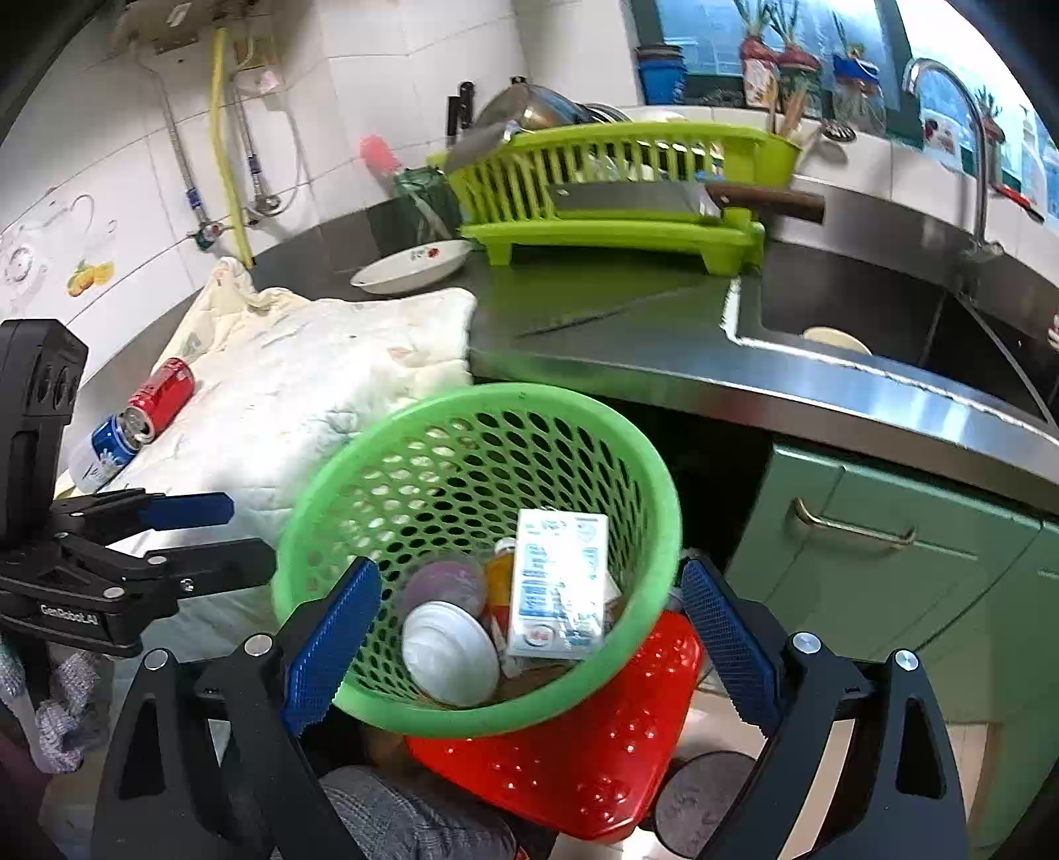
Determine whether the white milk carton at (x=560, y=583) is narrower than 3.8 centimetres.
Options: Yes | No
No
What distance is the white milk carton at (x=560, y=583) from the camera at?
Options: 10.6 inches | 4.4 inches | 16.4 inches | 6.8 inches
10.6 inches
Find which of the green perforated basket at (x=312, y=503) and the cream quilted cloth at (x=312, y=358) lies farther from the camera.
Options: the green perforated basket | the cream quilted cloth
the cream quilted cloth
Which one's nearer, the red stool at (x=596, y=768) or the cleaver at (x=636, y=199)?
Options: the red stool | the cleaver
the red stool
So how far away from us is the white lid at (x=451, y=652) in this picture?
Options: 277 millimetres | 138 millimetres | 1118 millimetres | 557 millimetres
277 millimetres
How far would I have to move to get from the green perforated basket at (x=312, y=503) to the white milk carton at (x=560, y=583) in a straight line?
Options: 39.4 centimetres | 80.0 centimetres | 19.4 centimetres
19.4 centimetres
